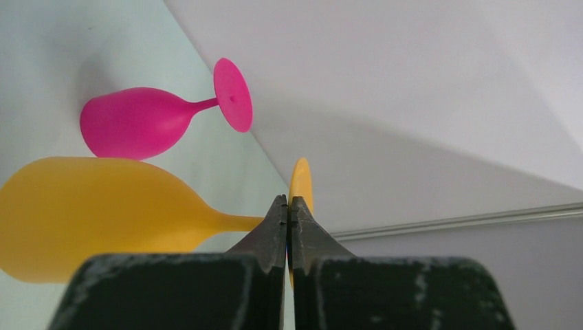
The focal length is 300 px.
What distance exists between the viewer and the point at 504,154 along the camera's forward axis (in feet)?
2.428

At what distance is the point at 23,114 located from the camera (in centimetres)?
26.1

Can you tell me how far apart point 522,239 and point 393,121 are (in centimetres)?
64.4

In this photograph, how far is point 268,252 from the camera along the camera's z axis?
0.078 meters

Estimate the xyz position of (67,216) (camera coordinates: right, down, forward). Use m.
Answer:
(-0.118, 0.027, 0.153)

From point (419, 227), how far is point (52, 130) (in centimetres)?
104.2

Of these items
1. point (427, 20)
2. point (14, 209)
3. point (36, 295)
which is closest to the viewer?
point (14, 209)

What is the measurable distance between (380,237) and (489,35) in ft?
2.474

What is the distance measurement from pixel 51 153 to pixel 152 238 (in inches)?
7.94

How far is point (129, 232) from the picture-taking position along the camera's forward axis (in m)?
0.156

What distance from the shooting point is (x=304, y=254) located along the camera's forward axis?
0.252 feet

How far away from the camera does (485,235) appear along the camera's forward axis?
96.4 centimetres

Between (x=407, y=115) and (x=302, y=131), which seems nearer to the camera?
(x=407, y=115)

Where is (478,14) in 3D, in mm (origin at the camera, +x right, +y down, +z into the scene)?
(300, -245, 477)

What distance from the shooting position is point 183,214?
168mm

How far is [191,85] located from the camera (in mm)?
513
